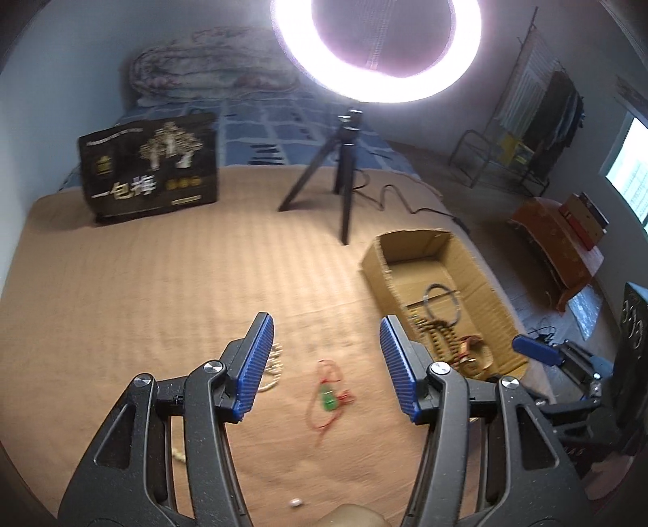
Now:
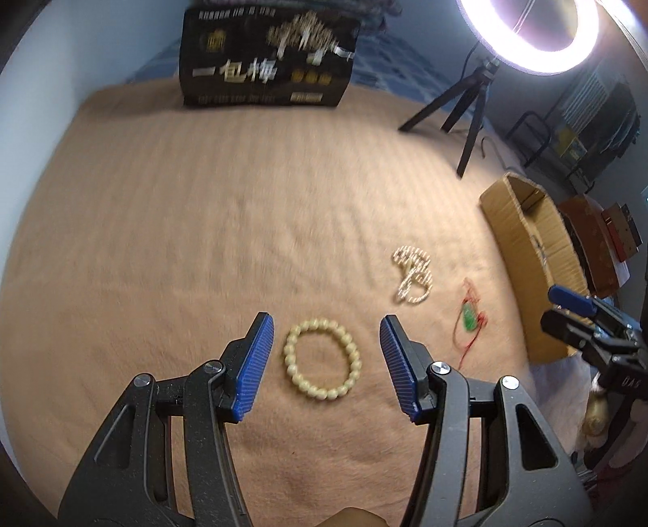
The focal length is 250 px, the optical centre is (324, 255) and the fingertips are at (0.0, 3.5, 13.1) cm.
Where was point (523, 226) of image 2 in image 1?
[390, 293]
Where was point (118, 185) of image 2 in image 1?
[55, 298]
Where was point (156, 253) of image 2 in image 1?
[81, 355]
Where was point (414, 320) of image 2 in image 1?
[262, 405]
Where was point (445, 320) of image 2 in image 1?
[298, 402]
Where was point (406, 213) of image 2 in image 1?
[262, 304]
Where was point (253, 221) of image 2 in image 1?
[136, 330]
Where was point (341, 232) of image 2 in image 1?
[197, 334]
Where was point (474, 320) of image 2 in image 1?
[336, 399]
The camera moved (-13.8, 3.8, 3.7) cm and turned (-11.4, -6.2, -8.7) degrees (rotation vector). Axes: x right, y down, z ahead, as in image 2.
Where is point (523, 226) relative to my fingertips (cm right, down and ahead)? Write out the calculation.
Match in image 1: (390, 293)
Lens distortion: too large to triangulate
Depth ≈ 23.0 cm
Right of the camera ≈ 23.9 cm
Down from the camera ≈ -3.5 cm
Offset = (right, down, depth) − fingertips = (23.9, -3.5, 23.0) − (0.0, 3.5, 13.1) = (23.9, -7.0, 9.9) cm
Would closing now pinch that exact spot? no
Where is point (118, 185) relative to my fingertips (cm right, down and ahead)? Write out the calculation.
Match in image 1: (55, 298)
Lens distortion: too large to triangulate
Depth ≈ 19.2 cm
Right of the camera ≈ -22.1 cm
Down from the camera ≈ -7.5 cm
Offset = (right, down, depth) − fingertips = (-22.1, -7.5, 19.2) − (0.0, 3.5, 13.1) = (-22.1, -11.0, 6.1) cm
Would closing now pinch that exact spot? no
